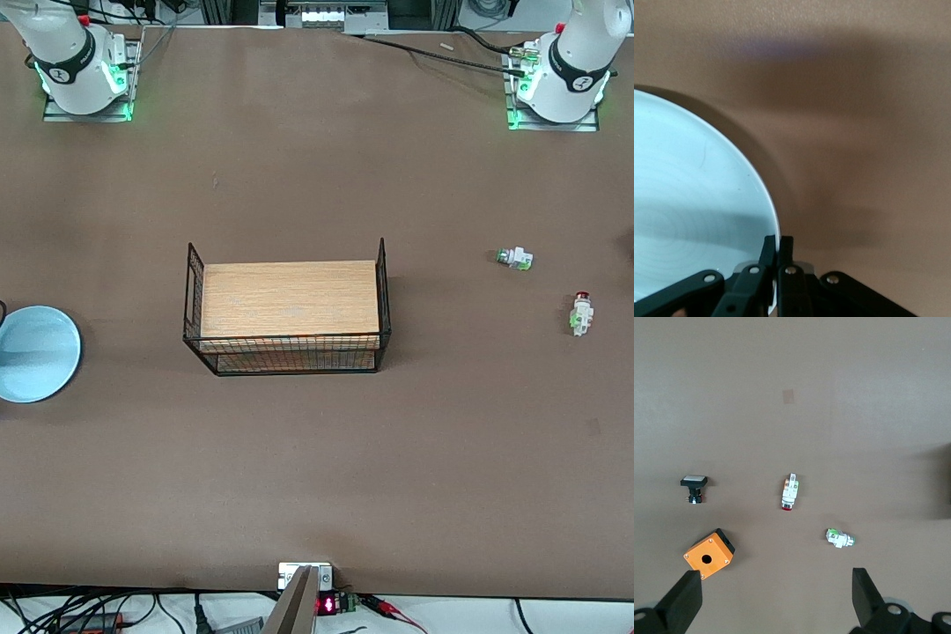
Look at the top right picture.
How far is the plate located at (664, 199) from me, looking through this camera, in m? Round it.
0.15
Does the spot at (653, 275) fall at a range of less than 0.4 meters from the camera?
yes
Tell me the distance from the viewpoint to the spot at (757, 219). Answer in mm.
152
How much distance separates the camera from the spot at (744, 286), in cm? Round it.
11
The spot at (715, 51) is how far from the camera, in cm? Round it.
12
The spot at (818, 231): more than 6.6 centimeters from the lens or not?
yes
